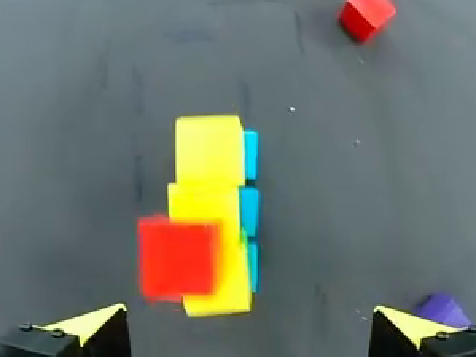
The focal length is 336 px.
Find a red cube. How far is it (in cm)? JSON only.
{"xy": [180, 255], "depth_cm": 12.3}
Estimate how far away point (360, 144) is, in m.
0.241
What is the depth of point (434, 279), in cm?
23.6
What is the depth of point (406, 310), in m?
0.235
